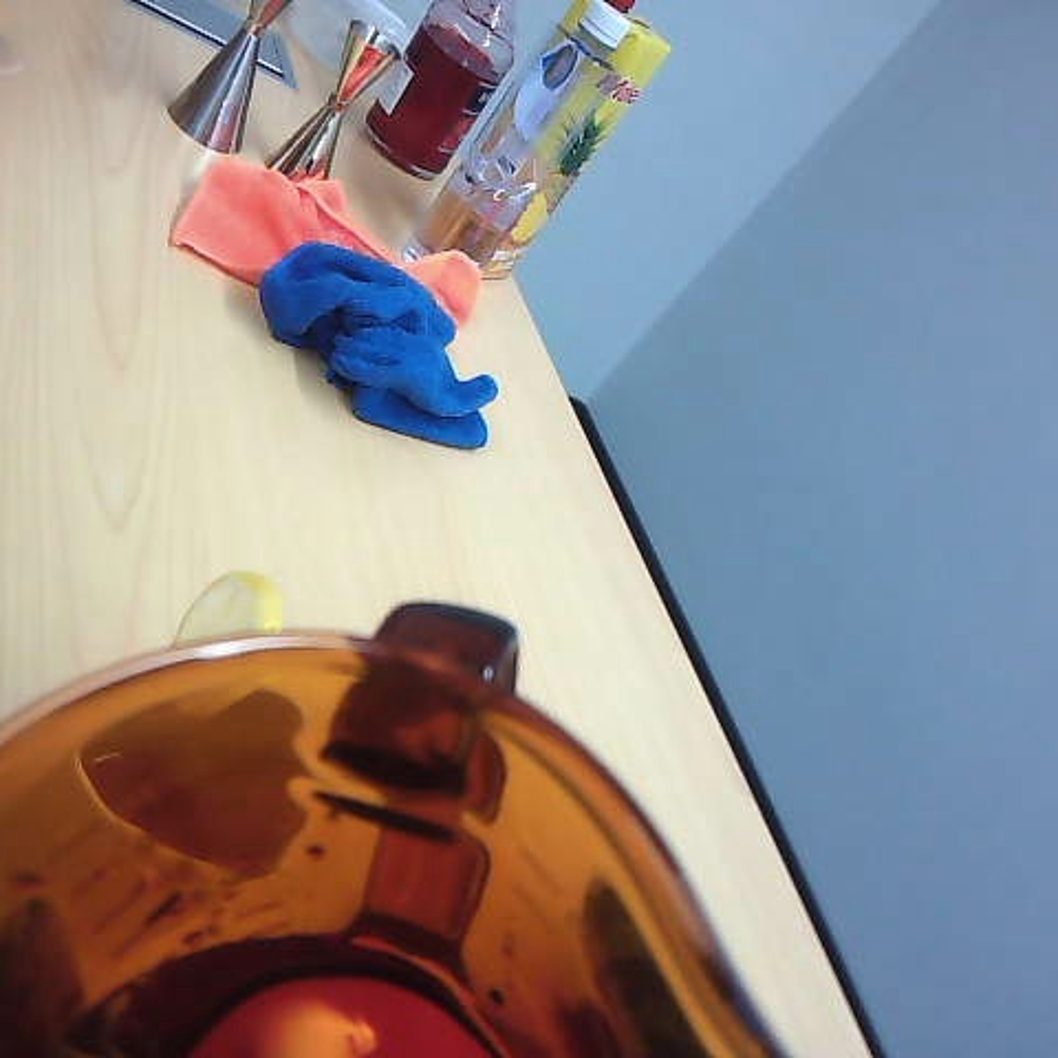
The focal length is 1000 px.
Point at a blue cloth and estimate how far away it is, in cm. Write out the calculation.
Position in the image: (340, 303)
Edge pixels: (288, 253), (484, 440)
Apparent span = √((484 − 288)² + (440 − 253)²) = 271 px
Actual span ≈ 17.4 cm
Depth = focal length × actual span / apparent span = 1000 × 17.4 / 271 = 64.2 cm
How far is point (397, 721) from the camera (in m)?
0.078
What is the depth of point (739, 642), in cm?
200.4
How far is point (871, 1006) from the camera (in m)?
1.605
